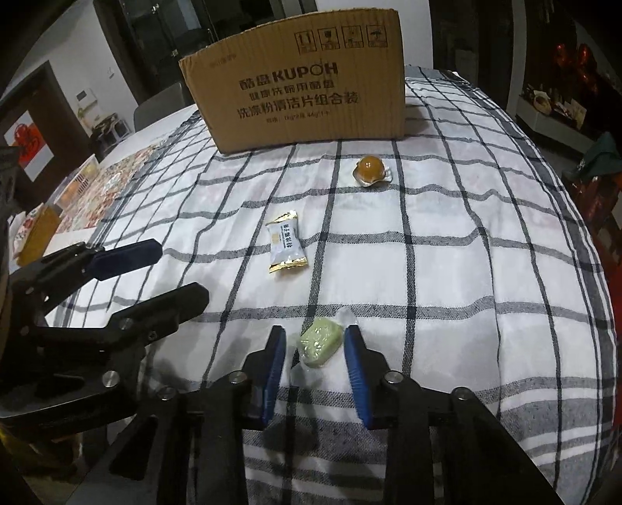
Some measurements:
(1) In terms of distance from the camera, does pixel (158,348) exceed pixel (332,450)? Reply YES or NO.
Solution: YES
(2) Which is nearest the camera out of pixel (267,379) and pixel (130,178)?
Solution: pixel (267,379)
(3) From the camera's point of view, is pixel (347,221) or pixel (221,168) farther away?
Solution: pixel (221,168)
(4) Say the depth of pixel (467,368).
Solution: 0.107 m
